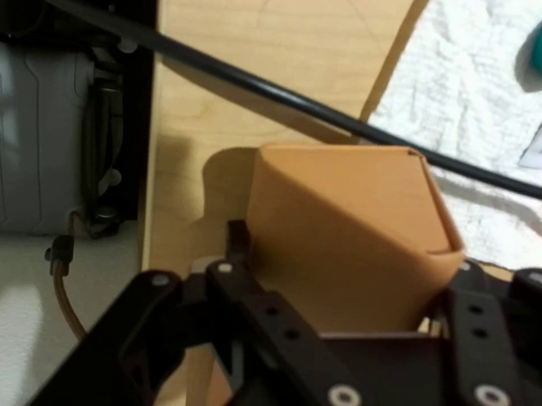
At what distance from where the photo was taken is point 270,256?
14.8 centimetres

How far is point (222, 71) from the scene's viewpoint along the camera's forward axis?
141 mm

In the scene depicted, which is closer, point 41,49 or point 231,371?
point 231,371

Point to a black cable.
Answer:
(253, 84)

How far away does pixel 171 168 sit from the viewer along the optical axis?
162 millimetres

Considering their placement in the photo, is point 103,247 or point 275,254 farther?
point 103,247

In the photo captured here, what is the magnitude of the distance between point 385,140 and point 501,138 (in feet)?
0.212

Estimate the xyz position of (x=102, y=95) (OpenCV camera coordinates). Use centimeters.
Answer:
(-29.8, -19.1, 71.4)

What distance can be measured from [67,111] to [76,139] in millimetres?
50

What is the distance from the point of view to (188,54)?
0.137 m

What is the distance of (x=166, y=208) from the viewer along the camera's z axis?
6.65 inches

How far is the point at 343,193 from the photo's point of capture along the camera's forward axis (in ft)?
0.420

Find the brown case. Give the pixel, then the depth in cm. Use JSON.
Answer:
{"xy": [352, 222], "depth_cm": 12.2}

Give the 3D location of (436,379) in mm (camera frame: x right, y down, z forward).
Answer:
(33, 36, 87)

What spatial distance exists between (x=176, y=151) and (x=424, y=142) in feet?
0.353

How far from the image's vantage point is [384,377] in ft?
0.282

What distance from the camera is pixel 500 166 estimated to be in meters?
0.205

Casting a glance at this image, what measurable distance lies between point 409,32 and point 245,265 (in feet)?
0.360

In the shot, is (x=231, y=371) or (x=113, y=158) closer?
(x=231, y=371)
